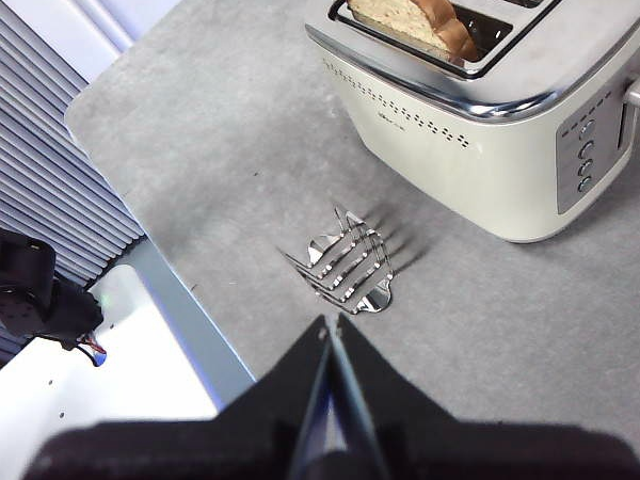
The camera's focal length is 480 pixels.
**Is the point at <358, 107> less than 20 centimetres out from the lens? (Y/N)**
N

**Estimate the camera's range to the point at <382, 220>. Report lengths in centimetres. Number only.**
49.3

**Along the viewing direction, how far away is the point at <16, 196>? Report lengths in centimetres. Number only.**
146.5

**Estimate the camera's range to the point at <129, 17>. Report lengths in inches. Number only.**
53.6

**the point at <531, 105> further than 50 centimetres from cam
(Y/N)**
N

